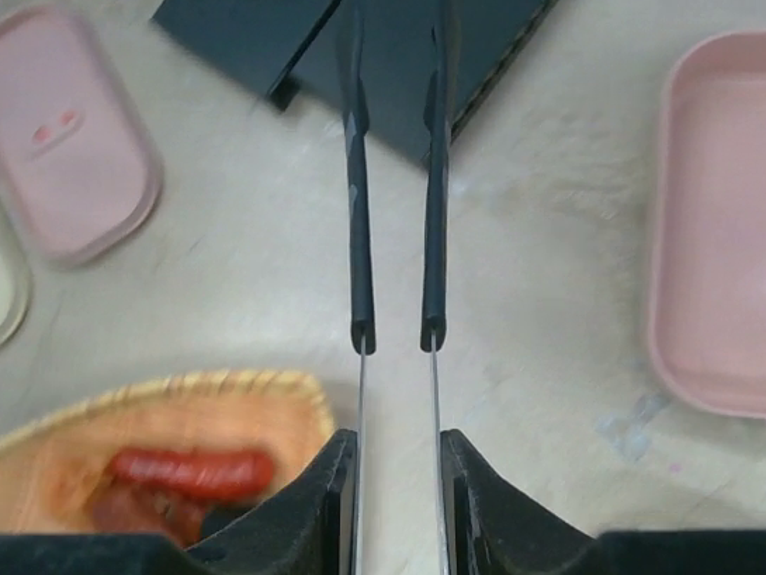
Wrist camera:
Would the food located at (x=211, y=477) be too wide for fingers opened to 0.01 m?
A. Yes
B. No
A
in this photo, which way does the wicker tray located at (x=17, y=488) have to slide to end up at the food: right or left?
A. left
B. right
B
